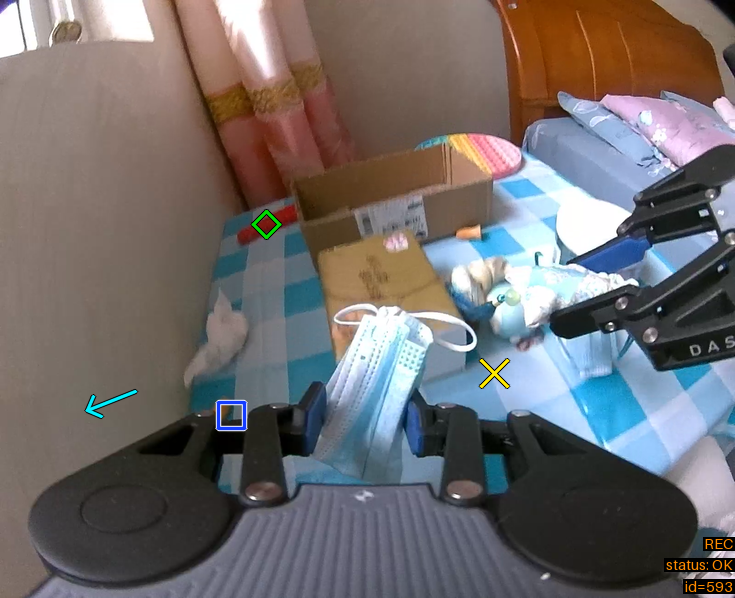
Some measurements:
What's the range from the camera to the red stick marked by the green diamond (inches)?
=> About 19.3 inches
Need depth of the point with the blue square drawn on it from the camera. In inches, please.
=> About 11.2 inches
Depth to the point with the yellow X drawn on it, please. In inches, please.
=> About 10.3 inches
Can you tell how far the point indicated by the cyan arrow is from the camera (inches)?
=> About 6.5 inches
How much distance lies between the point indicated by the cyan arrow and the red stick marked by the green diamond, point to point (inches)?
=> About 15.0 inches
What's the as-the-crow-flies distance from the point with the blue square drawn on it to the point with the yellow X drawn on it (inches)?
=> About 9.1 inches
